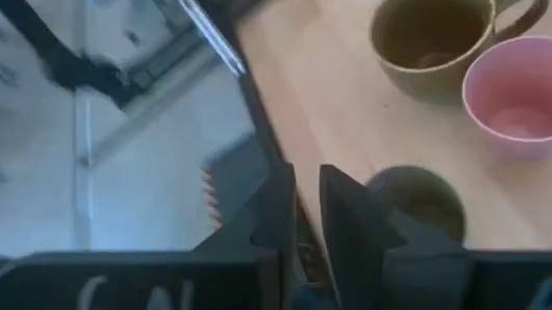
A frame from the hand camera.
Which image direction, right or left, takes a centred tool toward the pink cup located at x=534, y=78? Answer: Right
If the mug located at x=433, y=31 rolls and bumps the pink cup located at x=534, y=78, does the pink cup located at x=534, y=78 get pushed right or left as the camera sees it? Answer: Right
Sweeping a ruler's edge bottom-to-top across the picture, which object does it meet first, the pink cup located at x=534, y=78 or the mug located at x=433, y=31? Answer: The pink cup
As the wrist camera sees it, which direction, left or right, brings the gripper toward contact with the mug located at x=433, y=31? Answer: Right
